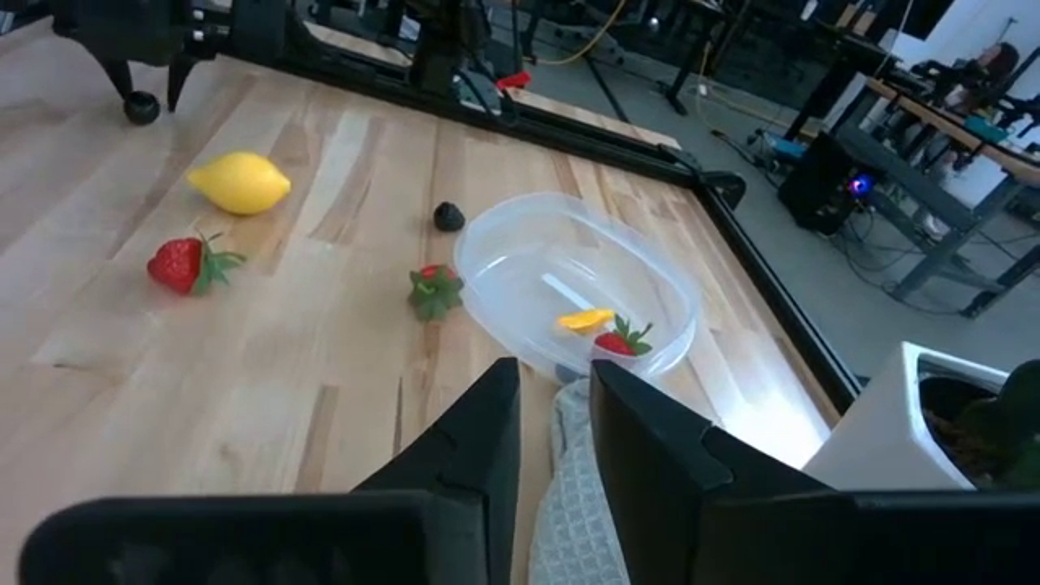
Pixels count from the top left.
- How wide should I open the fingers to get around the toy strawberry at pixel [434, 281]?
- ~3.0 centimeters
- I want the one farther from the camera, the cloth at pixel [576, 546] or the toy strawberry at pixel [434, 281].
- the toy strawberry
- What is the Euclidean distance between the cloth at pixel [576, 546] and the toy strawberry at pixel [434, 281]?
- ~18.5 centimeters
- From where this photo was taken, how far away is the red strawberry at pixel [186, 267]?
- ~29.3 centimeters
